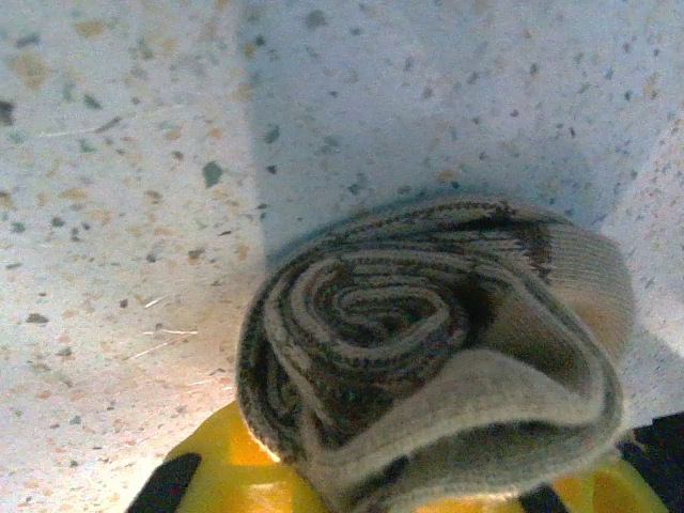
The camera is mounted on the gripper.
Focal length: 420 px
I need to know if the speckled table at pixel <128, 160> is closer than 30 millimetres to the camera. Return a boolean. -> false
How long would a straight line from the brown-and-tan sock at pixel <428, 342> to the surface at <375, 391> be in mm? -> roughly 13 millimetres
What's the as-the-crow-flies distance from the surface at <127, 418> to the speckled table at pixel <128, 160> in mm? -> roughly 61 millimetres
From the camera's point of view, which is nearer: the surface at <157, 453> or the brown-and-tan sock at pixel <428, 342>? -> the brown-and-tan sock at pixel <428, 342>
